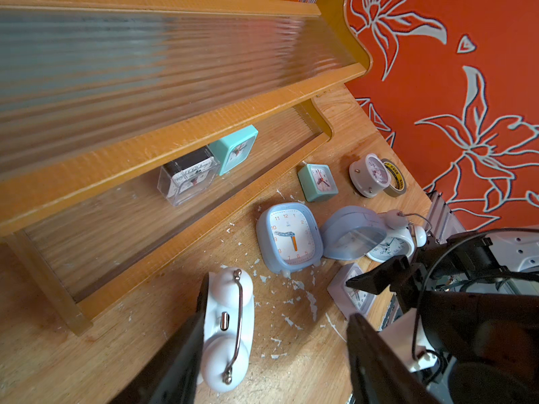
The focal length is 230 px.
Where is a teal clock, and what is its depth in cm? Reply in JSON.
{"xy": [315, 175], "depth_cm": 41.6}
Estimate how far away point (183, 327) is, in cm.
8.3
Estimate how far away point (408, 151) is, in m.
0.757
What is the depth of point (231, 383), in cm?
16.3
